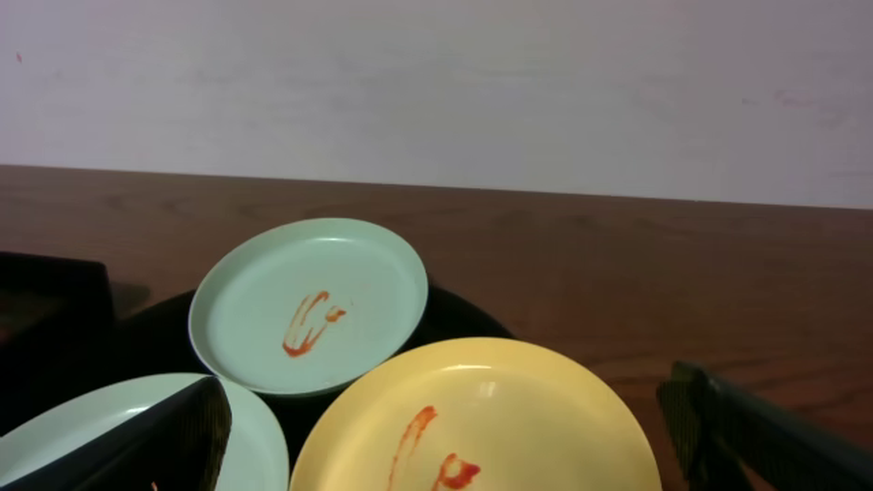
left or right the yellow plate at pixel (547,408): Right.
the back mint plate at pixel (307,303) from gripper fingertips: 11 inches.
gripper advance to level with the yellow plate at pixel (547,408): 5 inches.
EE vertical move in image to aim at the yellow plate at pixel (547,408): Down.
